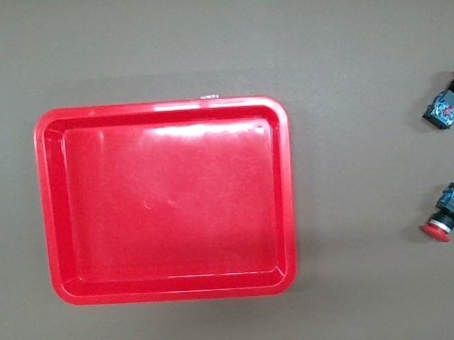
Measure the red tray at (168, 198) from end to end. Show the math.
True size: about 32.7 cm
Edge pixels: (43, 208), (291, 194)
Size in the image = sqrt((291 - 43)^2 + (208 - 194)^2) = 248 px
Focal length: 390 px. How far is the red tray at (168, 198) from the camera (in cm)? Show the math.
Distance = focal length * true size / size in the image = 390 * 32.7 / 248 = 51.4 cm
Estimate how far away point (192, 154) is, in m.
0.524
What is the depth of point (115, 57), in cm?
51.1
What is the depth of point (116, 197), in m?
0.531
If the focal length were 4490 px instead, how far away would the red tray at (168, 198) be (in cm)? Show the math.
Distance = focal length * true size / size in the image = 4490 * 32.7 / 248 = 592.0 cm
